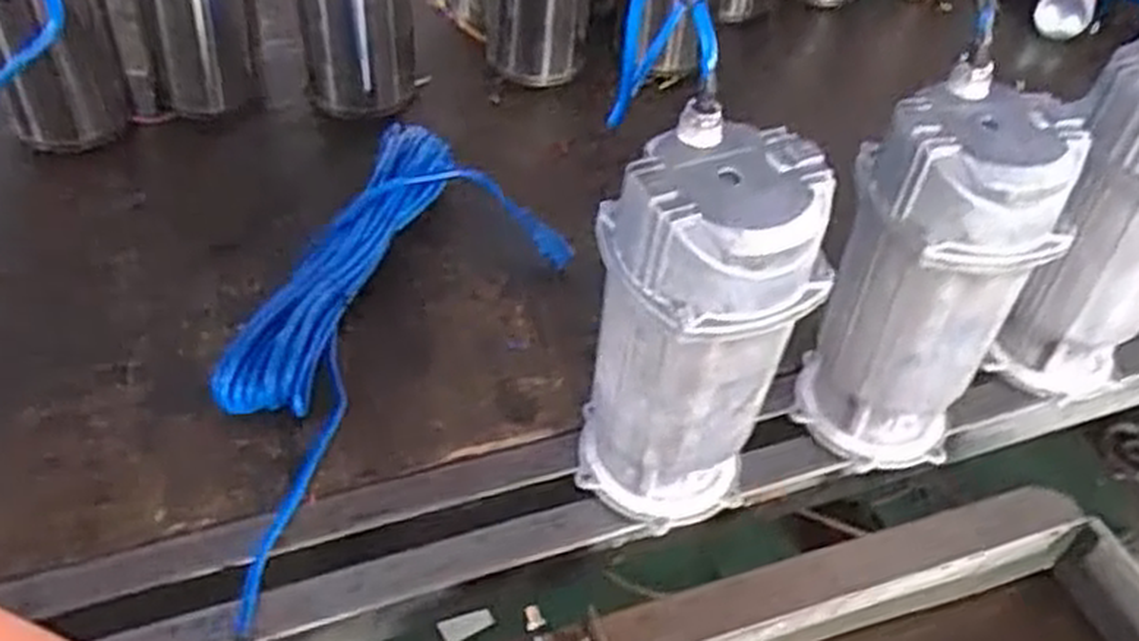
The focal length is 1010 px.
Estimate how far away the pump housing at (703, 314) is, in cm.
69.5
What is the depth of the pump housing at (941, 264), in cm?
75.6
